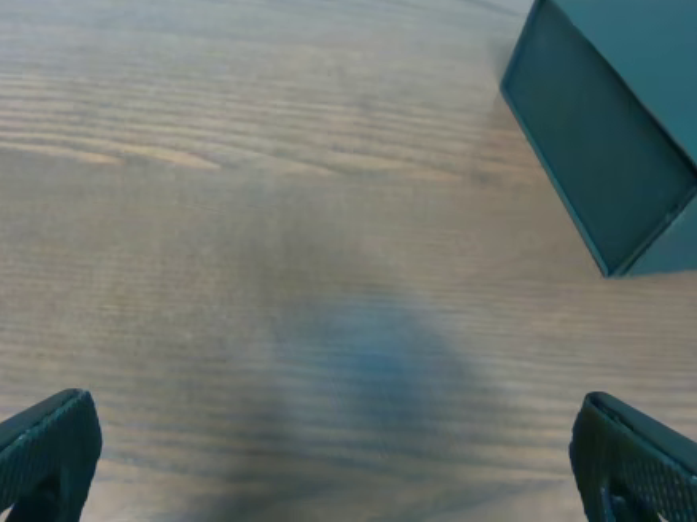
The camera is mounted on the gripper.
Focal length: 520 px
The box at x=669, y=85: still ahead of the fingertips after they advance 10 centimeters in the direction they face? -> Yes.
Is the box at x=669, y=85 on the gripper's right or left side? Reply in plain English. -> For alignment with the box at x=669, y=85, the direction of travel is right.
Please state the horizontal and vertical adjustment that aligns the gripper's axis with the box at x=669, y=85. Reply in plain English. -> The in-plane displacement from the gripper axis to the box at x=669, y=85 amounts to 17.8 centimeters right and 2.5 centimeters up.
